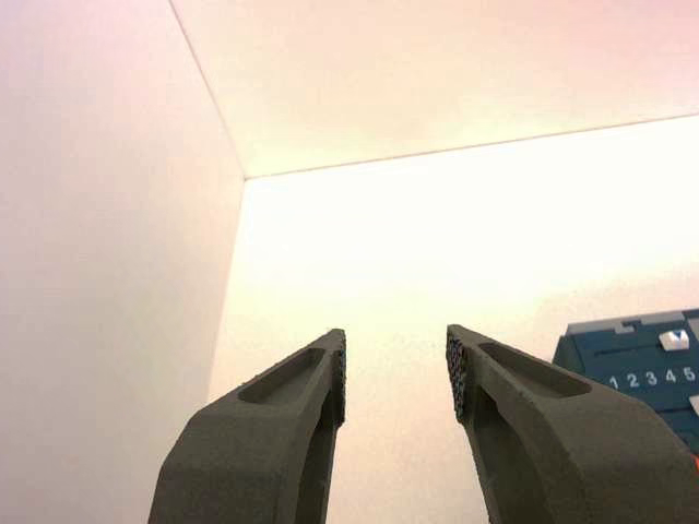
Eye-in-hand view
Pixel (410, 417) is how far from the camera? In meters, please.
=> 0.487
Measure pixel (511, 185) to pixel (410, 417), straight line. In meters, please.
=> 0.362
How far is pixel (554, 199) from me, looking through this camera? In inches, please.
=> 24.8
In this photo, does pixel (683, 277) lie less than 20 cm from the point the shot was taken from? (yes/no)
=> No.
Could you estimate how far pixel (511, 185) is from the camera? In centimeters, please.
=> 66.1
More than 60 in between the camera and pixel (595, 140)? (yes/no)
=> No.
